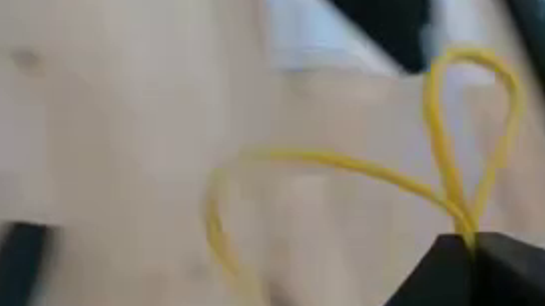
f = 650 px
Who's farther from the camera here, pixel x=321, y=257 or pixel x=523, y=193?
Pixel x=523, y=193 sits farther back.
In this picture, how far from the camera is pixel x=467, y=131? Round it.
The camera is 16 inches from pixel x=467, y=131.
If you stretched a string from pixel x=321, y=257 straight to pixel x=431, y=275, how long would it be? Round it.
It comes to 10 inches.
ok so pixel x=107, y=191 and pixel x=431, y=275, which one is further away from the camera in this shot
It would be pixel x=107, y=191.
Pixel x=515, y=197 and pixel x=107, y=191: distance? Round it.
Looks like 9 inches.
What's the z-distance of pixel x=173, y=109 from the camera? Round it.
Approximately 14 inches.
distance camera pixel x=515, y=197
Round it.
Somewhere near 15 inches.
